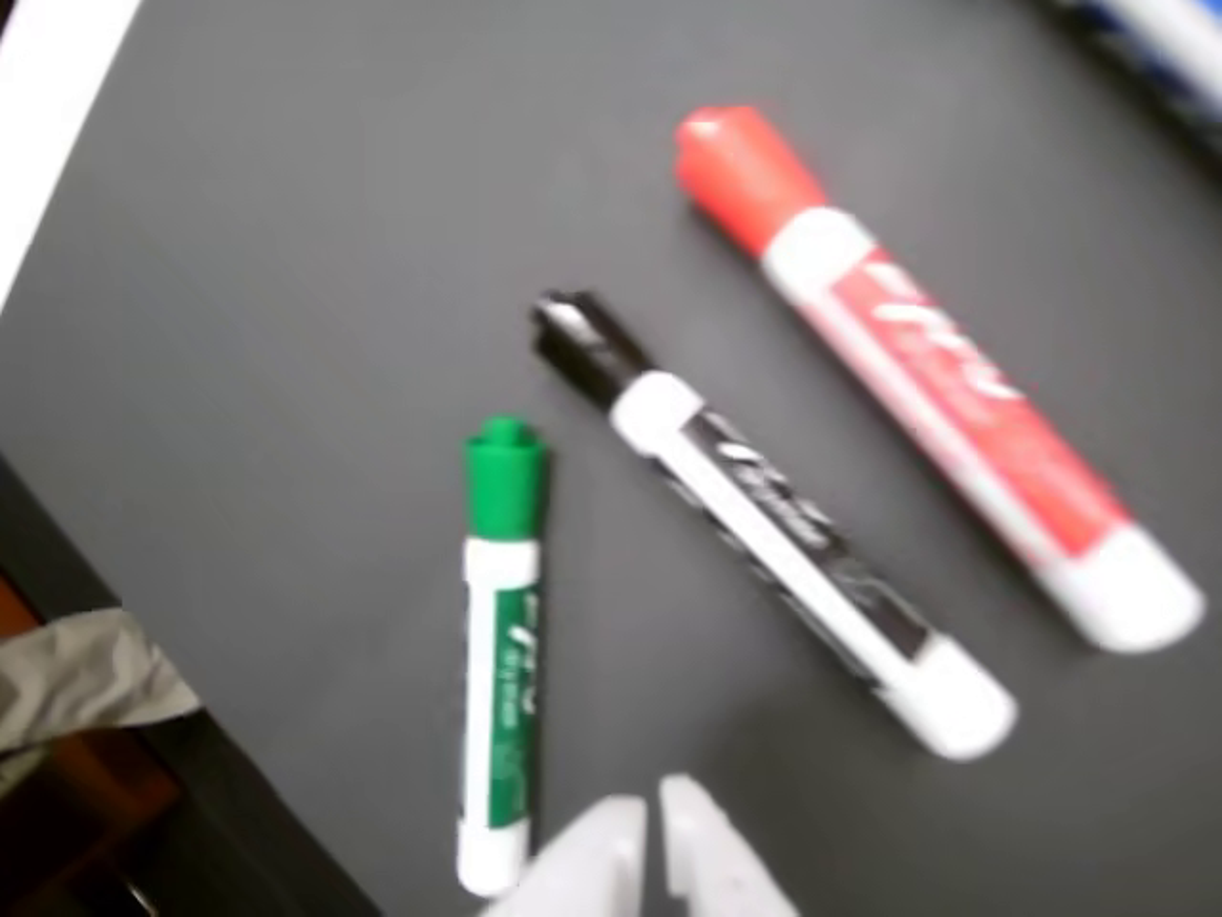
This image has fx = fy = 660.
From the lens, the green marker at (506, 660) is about 17.1 centimetres away.
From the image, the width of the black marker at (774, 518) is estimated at 1.8 centimetres.
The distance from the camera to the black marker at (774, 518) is 14.3 centimetres.
